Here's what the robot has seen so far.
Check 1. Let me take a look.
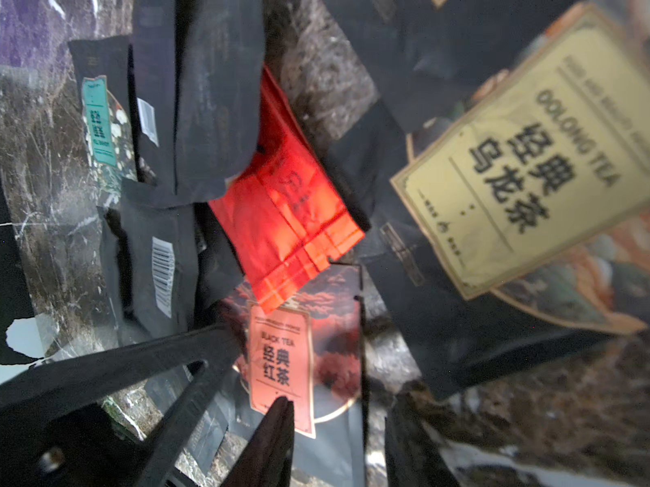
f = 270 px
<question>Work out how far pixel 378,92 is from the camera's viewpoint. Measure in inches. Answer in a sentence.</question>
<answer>The camera sees pixel 378,92 at a depth of 3.1 inches.</answer>
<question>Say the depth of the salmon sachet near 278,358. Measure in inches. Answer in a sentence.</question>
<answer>The distance from the camera to the salmon sachet near 278,358 is 4.9 inches.</answer>
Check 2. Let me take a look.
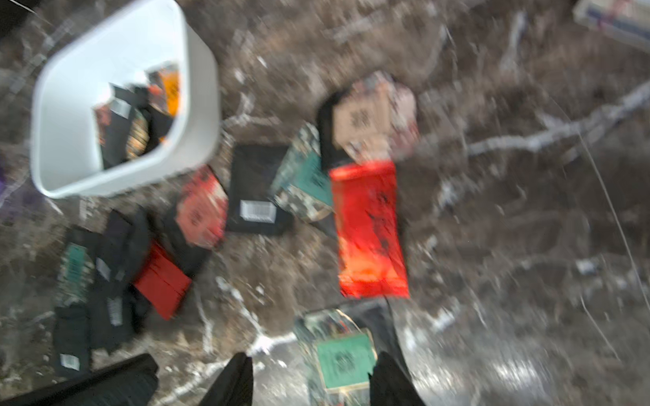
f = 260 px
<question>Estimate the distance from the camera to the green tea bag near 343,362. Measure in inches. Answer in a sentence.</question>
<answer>The picture puts the green tea bag near 343,362 at a depth of 8.6 inches.</answer>
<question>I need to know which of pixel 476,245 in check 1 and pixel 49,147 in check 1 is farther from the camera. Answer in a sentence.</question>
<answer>Between pixel 49,147 in check 1 and pixel 476,245 in check 1, the one that lies farther from the camera is pixel 49,147 in check 1.</answer>
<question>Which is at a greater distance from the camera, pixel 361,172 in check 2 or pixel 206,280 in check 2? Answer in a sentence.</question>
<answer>Given pixel 361,172 in check 2 and pixel 206,280 in check 2, the farther one from the lens is pixel 206,280 in check 2.</answer>
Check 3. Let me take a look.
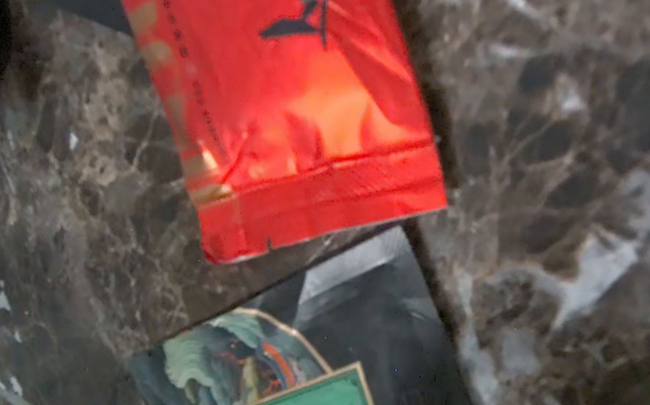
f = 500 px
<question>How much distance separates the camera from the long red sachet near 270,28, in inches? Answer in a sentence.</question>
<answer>The distance from the camera to the long red sachet near 270,28 is 3.7 inches.</answer>
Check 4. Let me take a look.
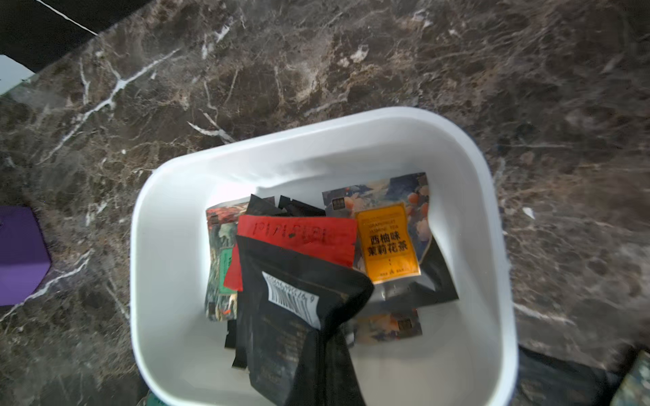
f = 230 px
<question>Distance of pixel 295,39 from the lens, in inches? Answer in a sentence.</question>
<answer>The camera is separated from pixel 295,39 by 8.7 inches.</answer>
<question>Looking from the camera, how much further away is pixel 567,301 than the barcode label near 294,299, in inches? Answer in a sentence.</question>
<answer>The additional distance from the camera to pixel 567,301, beyond the barcode label near 294,299, is 1.8 inches.</answer>
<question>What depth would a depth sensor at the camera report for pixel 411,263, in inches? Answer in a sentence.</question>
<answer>The range from the camera to pixel 411,263 is 6.2 inches.</answer>
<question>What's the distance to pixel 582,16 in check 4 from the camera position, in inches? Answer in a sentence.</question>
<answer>Measured from the camera, pixel 582,16 in check 4 is 6.2 inches away.</answer>
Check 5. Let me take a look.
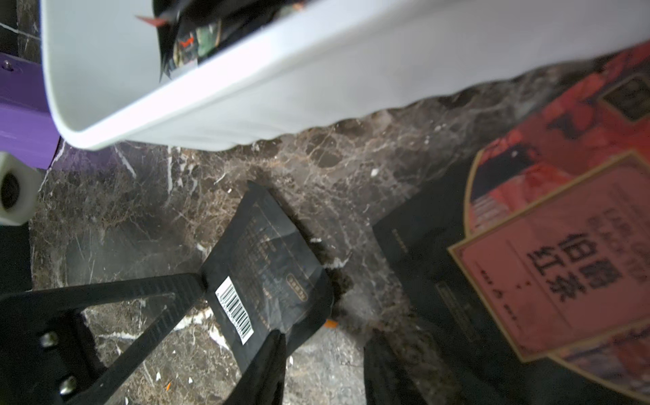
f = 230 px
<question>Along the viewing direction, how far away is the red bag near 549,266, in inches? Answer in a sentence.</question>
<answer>From where the picture was taken, the red bag near 549,266 is about 2.7 inches away.</answer>
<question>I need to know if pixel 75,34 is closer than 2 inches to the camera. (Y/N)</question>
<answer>N</answer>
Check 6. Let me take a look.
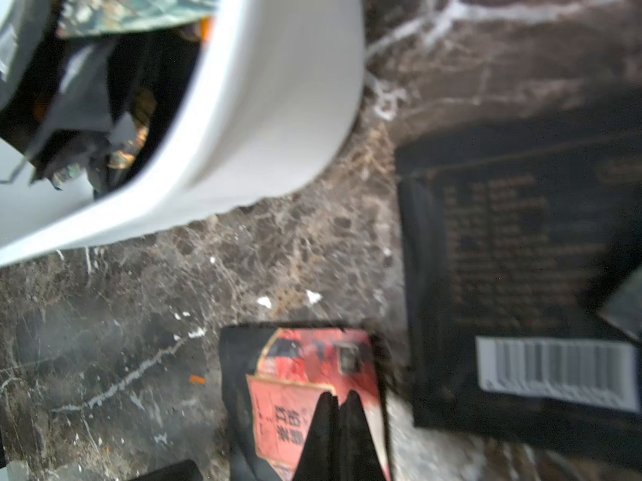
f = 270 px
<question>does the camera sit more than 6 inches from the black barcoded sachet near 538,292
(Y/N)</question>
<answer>N</answer>
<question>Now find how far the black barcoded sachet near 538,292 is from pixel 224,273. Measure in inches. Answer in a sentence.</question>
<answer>Going straight from pixel 224,273 to the black barcoded sachet near 538,292 covers 5.2 inches.</answer>
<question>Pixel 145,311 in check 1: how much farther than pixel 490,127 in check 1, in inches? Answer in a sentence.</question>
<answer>Depth-wise, pixel 145,311 in check 1 exceeds pixel 490,127 in check 1 by 4.2 inches.</answer>
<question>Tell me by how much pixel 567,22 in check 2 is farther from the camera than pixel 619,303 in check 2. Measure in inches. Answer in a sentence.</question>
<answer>Pixel 567,22 in check 2 is more remote from the camera than pixel 619,303 in check 2 by 1.1 inches.</answer>
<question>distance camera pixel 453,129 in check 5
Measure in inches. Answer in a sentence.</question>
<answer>Relative to the camera, pixel 453,129 in check 5 sits at a depth of 3.3 inches.</answer>
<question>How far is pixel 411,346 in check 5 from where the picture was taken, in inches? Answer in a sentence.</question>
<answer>The estimated depth of pixel 411,346 in check 5 from the camera is 3.6 inches.</answer>
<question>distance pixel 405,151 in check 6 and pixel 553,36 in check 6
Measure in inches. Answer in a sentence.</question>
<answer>The distance of pixel 405,151 in check 6 from pixel 553,36 in check 6 is about 1.8 inches.</answer>
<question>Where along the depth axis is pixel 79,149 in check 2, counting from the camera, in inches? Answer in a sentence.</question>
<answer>The depth of pixel 79,149 in check 2 is 13.2 inches.</answer>
